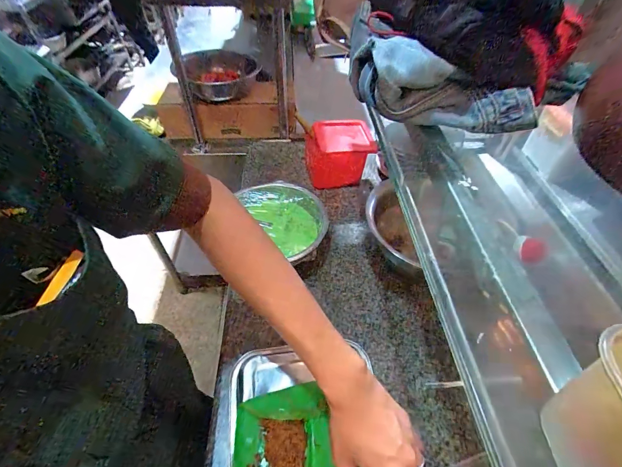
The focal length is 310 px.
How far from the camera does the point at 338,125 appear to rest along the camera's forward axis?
0.754 meters

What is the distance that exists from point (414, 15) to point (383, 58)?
0.398ft

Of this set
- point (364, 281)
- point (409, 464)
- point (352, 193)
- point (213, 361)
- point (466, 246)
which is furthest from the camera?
point (213, 361)

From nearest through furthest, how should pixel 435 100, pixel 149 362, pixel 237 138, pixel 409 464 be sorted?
1. pixel 409 464
2. pixel 435 100
3. pixel 149 362
4. pixel 237 138

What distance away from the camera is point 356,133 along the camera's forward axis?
0.716 meters

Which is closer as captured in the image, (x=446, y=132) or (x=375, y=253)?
(x=446, y=132)

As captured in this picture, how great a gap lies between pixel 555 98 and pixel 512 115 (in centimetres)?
11.1

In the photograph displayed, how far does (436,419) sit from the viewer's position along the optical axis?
0.434 m

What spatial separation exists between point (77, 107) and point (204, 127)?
0.760m

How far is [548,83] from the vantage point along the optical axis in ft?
1.168

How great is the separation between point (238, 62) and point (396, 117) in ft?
2.590

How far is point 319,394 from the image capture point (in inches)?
15.65

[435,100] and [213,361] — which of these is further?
[213,361]

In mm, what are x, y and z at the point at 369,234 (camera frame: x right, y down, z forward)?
(122, 1, 654)

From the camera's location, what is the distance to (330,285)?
575 millimetres

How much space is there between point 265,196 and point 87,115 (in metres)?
0.424

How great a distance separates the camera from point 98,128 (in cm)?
23.1

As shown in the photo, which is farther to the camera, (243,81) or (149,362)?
(243,81)

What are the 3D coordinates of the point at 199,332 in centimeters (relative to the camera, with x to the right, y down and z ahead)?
(-51.3, 45.2, 145.3)

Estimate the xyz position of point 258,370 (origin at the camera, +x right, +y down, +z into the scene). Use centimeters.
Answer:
(-7.1, 18.6, 43.0)

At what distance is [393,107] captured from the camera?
13.47 inches

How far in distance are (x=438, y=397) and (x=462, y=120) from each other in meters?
0.374

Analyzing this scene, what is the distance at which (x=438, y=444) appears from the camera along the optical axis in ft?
1.362
